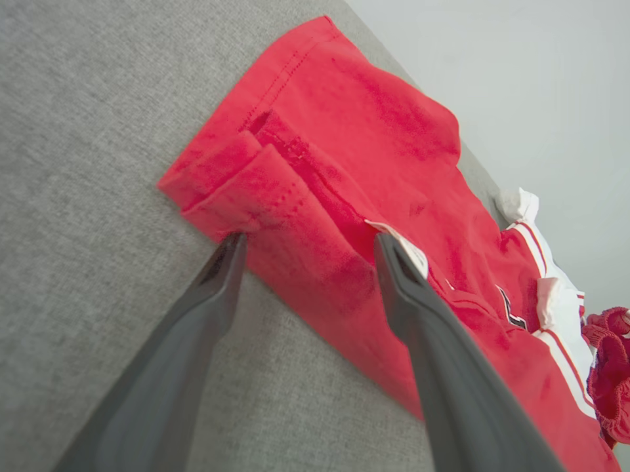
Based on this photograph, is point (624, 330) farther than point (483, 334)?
Yes

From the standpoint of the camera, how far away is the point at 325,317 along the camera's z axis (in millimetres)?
124

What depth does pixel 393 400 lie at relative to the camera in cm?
14.6

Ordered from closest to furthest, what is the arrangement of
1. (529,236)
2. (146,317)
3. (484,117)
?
(146,317)
(529,236)
(484,117)

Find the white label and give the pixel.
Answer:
[405,246]

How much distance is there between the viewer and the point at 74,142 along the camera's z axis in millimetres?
87

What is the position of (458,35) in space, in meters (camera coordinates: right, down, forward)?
(0.190, -0.266, 0.417)

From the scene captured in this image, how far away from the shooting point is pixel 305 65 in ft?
0.520

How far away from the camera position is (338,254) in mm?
113

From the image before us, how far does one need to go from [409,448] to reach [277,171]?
5.36 inches

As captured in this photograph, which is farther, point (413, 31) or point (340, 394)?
point (413, 31)

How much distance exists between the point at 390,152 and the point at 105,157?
0.492 ft

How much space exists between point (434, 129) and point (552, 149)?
0.443m

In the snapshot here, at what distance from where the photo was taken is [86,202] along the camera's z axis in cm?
8.6

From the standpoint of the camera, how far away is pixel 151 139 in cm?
10.2

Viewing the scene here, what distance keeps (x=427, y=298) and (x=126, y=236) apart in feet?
0.277

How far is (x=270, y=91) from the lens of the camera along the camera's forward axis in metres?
0.139

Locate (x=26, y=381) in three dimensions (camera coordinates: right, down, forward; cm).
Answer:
(-6.8, 3.5, 7.0)

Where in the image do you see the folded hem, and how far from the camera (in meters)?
[247,177], 0.096 meters
